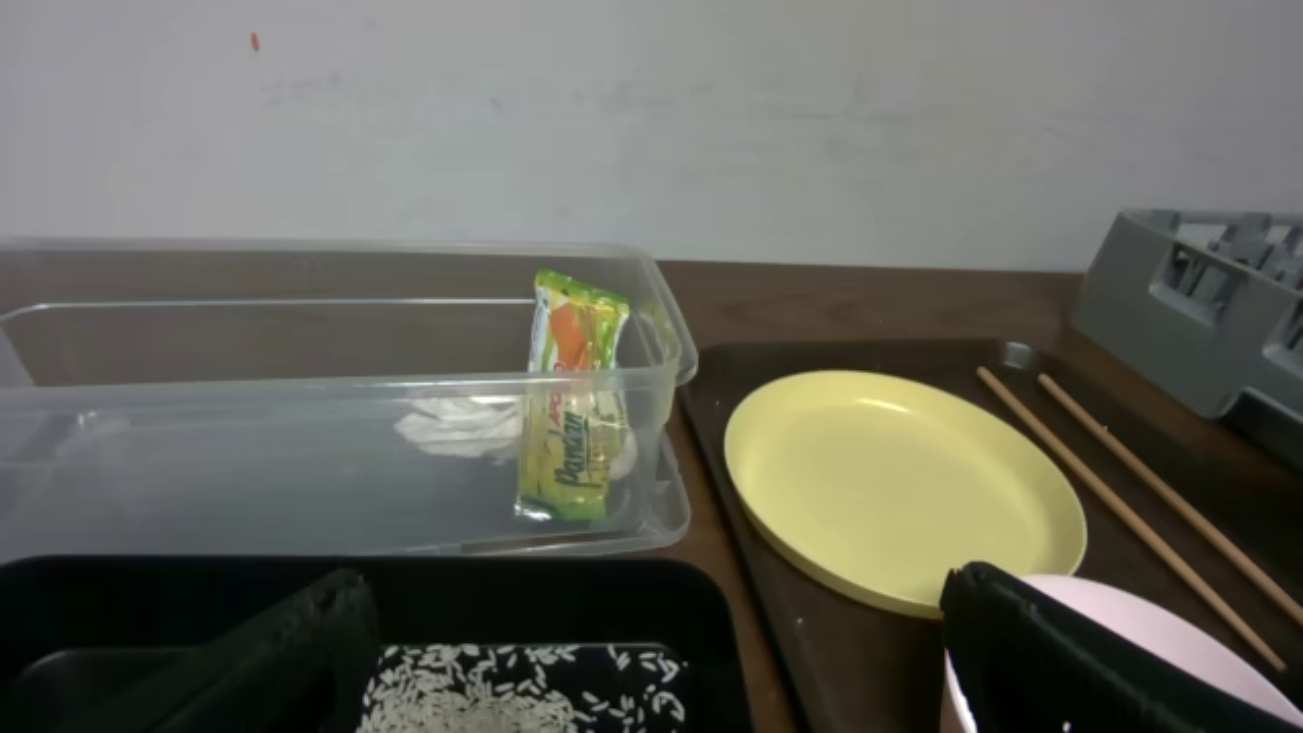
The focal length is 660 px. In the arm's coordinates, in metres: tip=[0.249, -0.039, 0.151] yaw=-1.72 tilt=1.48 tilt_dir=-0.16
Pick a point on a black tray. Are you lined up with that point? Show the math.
Black tray: at (102, 613)
Where the gripper would land if it went straight down: below the picture
Gap right in the picture ~ -0.187 m
Gap up in the picture ~ 0.093 m
Picture right, in the arm's axes = (cos(yaw), sin(yaw)) = (cos(-1.72), sin(-1.72)) = (-0.149, -0.989)
Picture up, in the arm's axes = (-sin(yaw), cos(yaw)) = (0.989, -0.149)
Move = gap right * picture right + gap up * picture up = -0.187 * (-0.149, -0.989) + 0.093 * (0.989, -0.149) = (0.120, 0.171) m
Goal = tip + move = (0.249, -0.039) + (0.120, 0.171) = (0.369, 0.132) m
Length of the move = sqrt(0.120**2 + 0.171**2) = 0.209 m
Lined up (within 0.02 m)? 0.209 >= 0.02, so no
